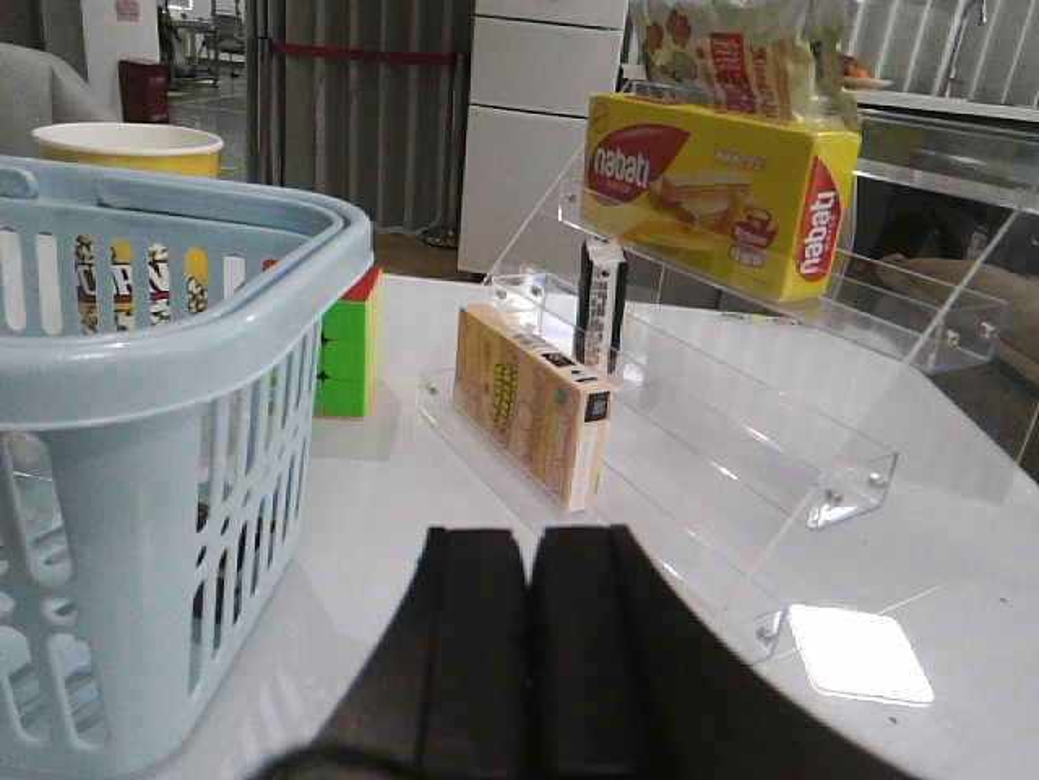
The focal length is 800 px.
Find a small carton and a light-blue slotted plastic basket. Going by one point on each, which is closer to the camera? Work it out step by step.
Small carton: pixel (531, 397), depth ~ 49.6 cm
Light-blue slotted plastic basket: pixel (156, 374), depth ~ 20.6 cm
Compare the depths: 20.6 < 49.6
Closer to the camera: light-blue slotted plastic basket
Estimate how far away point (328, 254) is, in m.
0.301
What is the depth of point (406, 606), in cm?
9.4
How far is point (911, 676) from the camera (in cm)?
38.8
